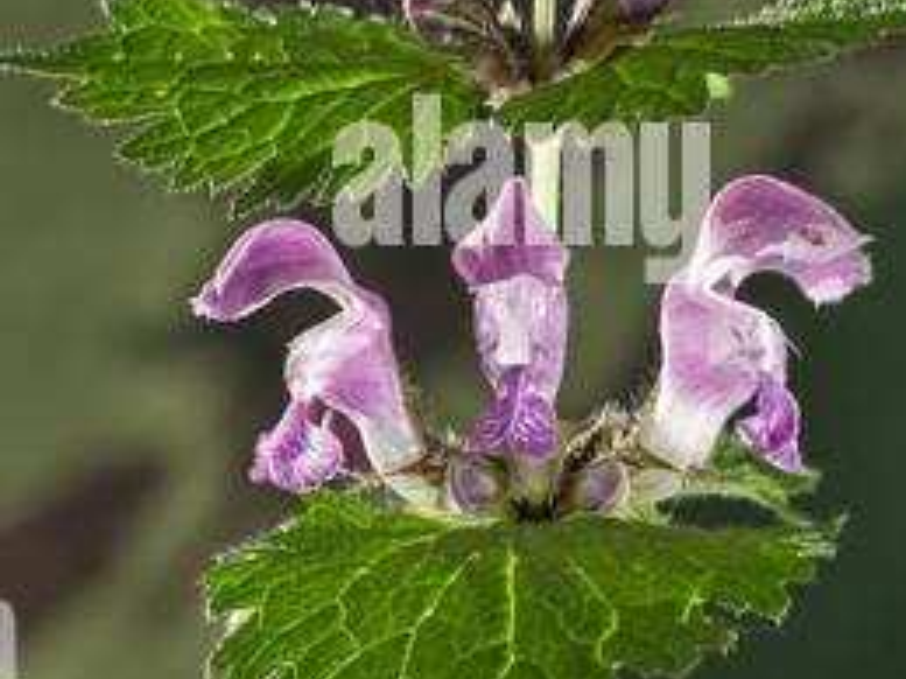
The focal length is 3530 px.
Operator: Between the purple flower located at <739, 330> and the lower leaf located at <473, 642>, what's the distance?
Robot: Approx. 4.2 cm
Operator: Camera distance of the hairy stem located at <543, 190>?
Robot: Approx. 29.1 cm
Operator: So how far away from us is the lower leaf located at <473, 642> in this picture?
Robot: Approx. 25.8 cm
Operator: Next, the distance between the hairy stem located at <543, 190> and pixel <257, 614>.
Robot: Approx. 4.5 cm
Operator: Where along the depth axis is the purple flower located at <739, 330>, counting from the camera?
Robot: Approx. 28.7 cm
